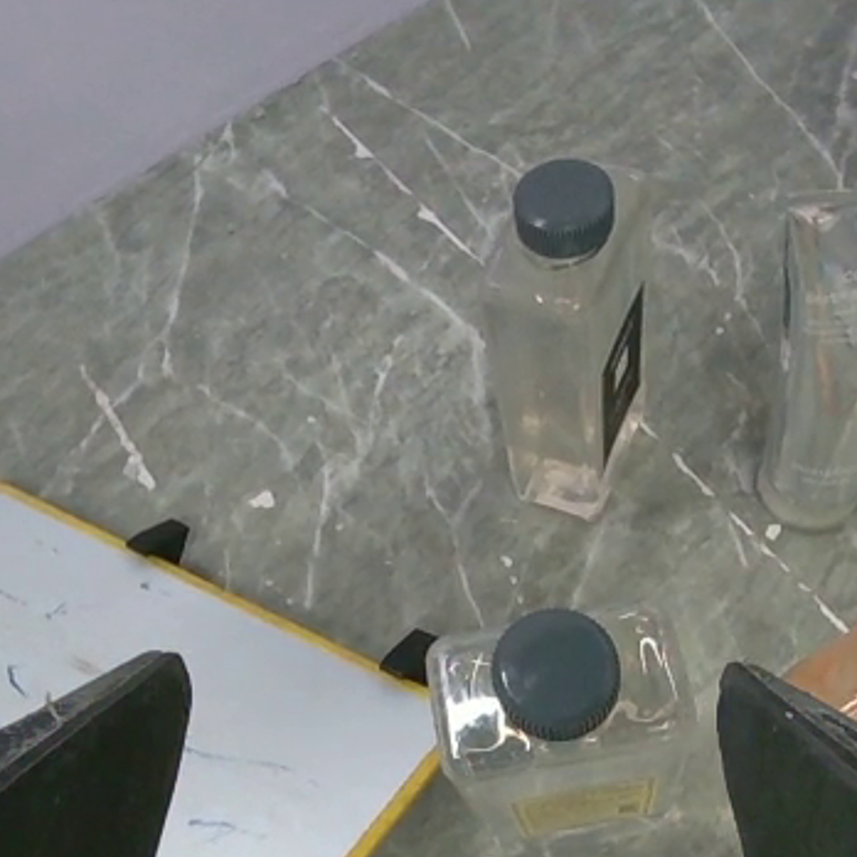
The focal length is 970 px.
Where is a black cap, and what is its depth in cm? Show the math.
Position in the image: (555, 658)
Edges: (556, 609), (556, 740)
Size in pixels = 740 − 609 = 131 px
Actual size ≈ 3.6 cm
Depth = focal length × actual size ÷ size in pixels = 970 × 3.6 ÷ 131 = 26.7 cm
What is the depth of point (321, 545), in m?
0.50
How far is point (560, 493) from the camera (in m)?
0.46
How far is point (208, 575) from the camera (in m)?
0.50
